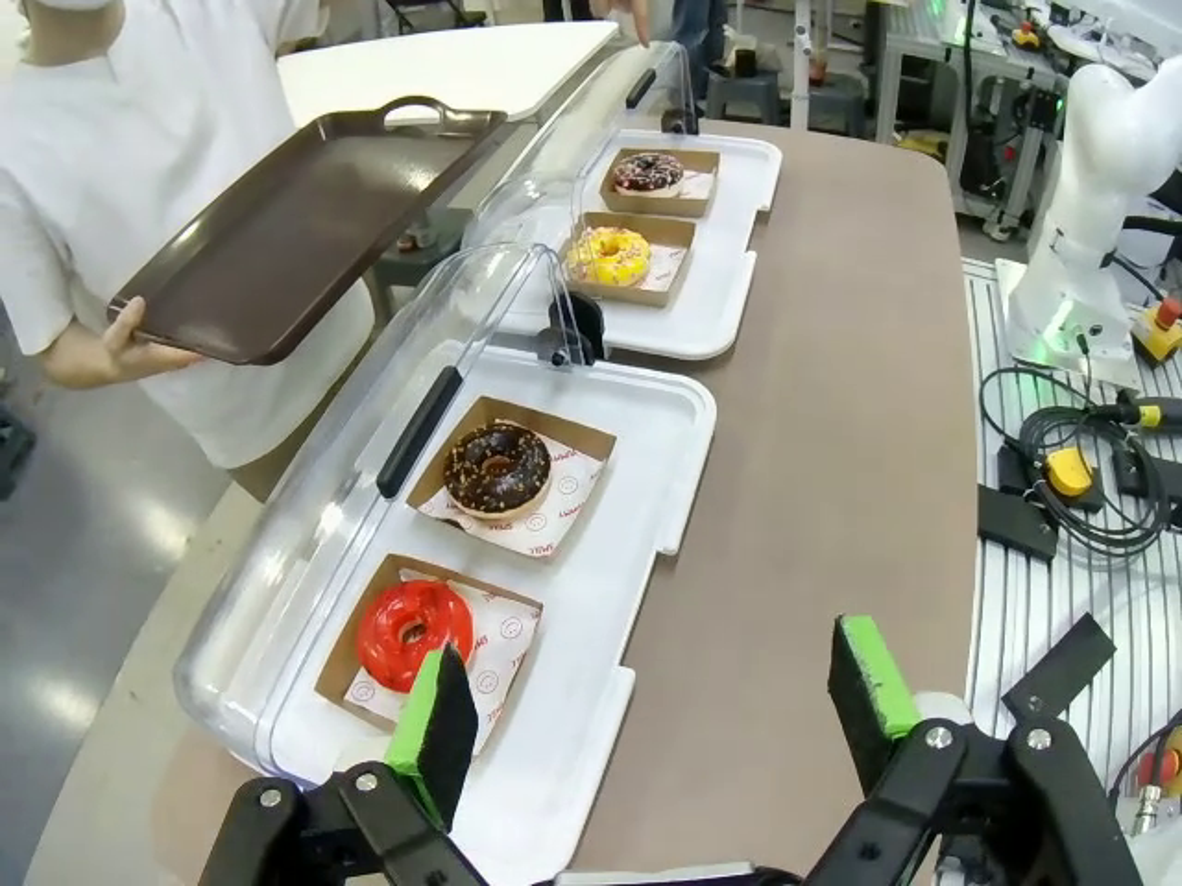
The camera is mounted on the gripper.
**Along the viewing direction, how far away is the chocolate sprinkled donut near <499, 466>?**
569 mm

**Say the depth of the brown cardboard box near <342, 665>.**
482 mm

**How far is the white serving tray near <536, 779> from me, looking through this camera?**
431 mm

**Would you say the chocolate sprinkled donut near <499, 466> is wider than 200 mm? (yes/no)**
no

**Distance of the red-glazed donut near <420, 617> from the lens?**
489 mm

